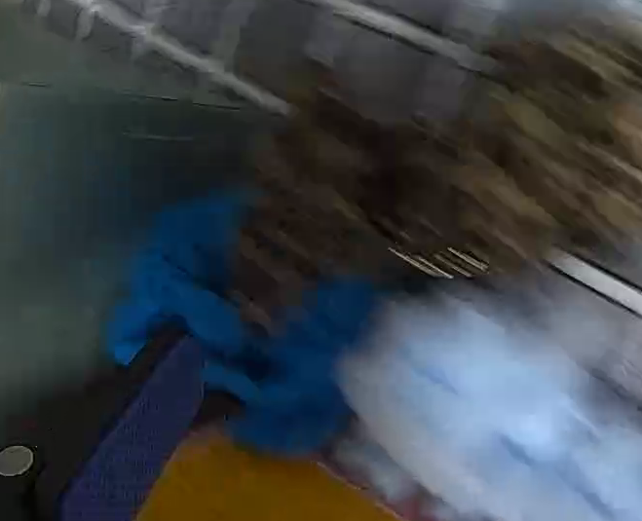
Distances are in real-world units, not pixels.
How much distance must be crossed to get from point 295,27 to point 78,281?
0.345ft

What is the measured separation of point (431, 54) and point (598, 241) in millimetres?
72

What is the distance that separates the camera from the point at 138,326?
0.572 feet

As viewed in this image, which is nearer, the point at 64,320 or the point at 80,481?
the point at 80,481

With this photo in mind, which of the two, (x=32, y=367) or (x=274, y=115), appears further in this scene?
(x=274, y=115)

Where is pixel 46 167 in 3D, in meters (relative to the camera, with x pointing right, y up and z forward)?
(-0.067, 0.019, 0.134)

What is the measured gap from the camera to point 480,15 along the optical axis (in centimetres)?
15.4

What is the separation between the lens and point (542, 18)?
0.475ft

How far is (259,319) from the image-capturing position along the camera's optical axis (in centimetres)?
16.4

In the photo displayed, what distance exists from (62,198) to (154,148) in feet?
0.098

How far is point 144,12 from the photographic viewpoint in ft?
0.737

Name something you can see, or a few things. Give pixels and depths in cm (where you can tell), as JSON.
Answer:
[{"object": "leopard scrunchie", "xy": [492, 159]}, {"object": "pale blue fluff", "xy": [541, 431], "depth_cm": 14.1}]

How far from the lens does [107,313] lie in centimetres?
17.3

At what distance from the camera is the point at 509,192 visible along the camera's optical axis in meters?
0.140

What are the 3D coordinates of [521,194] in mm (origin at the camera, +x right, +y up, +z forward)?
(48, 16, 139)

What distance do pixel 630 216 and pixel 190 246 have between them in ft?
0.389

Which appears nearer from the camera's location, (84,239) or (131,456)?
(131,456)

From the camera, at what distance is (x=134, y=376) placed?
0.319 ft
